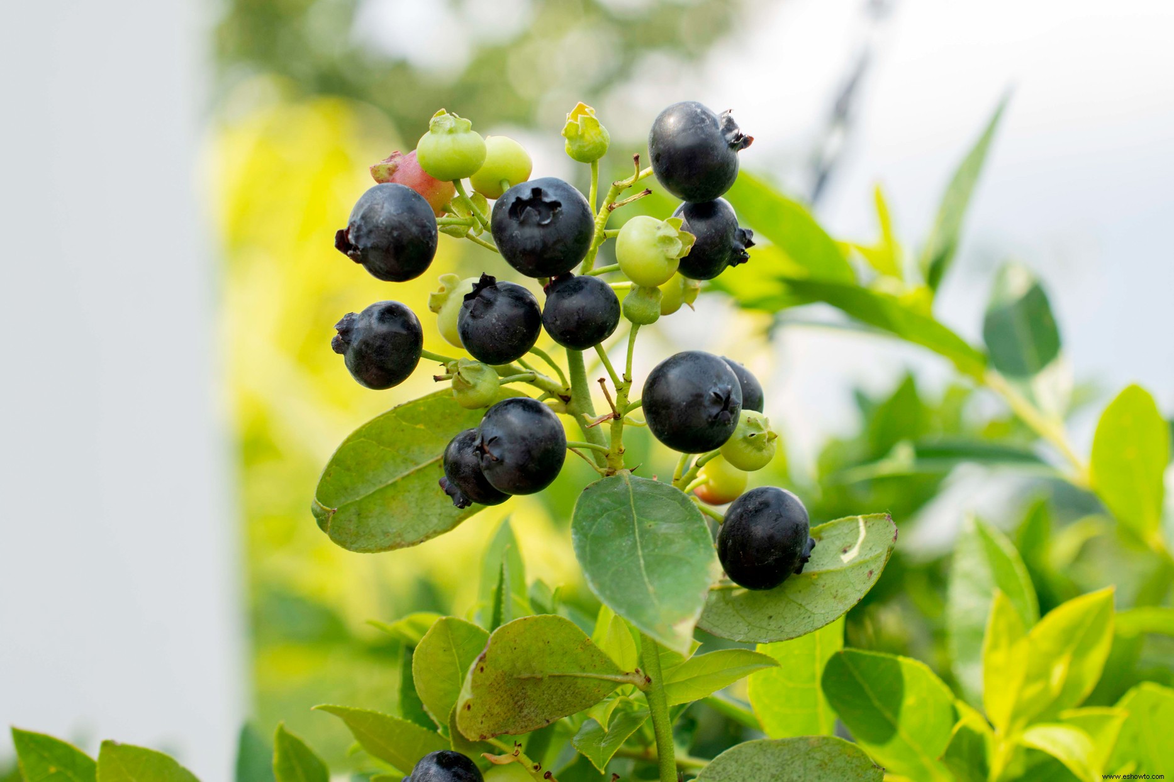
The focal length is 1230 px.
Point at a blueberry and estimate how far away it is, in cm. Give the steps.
Location: (390, 232)
Opposite edges: (356, 202), (428, 266)
Apparent size = sqrt((428 - 356)**2 + (266 - 202)**2) = 96 px
Physical size ~ 1.2 cm
Distance from the camera = focal length * physical size / apparent size = 1230 * 1.2 / 96 = 15.4 cm
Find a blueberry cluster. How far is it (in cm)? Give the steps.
Location: (570, 313)
Opposite edges: (392, 154), (810, 538)
Apparent size = sqrt((810 - 392)**2 + (538 - 154)**2) = 568 px
Physical size ~ 7.2 cm
Distance from the camera = focal length * physical size / apparent size = 1230 * 7.2 / 568 = 15.6 cm
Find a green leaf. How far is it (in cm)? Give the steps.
Location: (808, 589)
Opposite edges: (718, 635), (894, 535)
Apparent size = sqrt((894 - 718)**2 + (635 - 535)**2) = 202 px
Physical size ~ 2.6 cm
Distance from the camera = focal length * physical size / apparent size = 1230 * 2.6 / 202 = 15.8 cm
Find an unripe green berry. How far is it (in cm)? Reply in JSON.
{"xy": [450, 148], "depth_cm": 15.9}
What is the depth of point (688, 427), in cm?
15.0
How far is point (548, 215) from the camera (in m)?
0.151
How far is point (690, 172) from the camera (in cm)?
15.8
